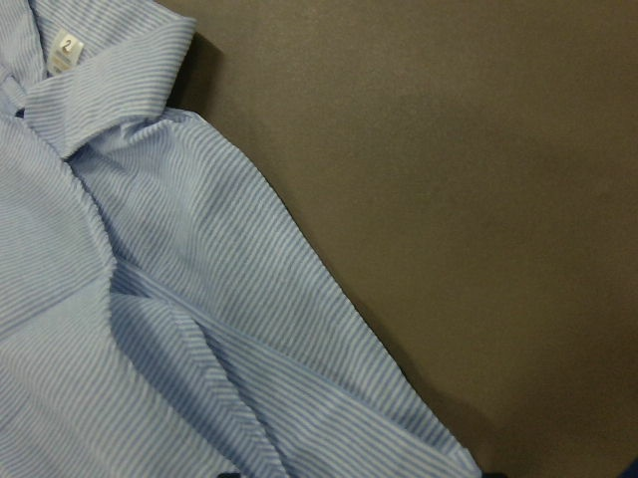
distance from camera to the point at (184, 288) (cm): 19.9
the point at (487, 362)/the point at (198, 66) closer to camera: point at (487, 362)
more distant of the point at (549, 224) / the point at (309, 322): point at (309, 322)
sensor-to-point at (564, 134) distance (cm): 14.8
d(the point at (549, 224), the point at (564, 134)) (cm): 2.9
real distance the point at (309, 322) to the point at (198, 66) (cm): 12.8
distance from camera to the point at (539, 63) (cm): 15.4
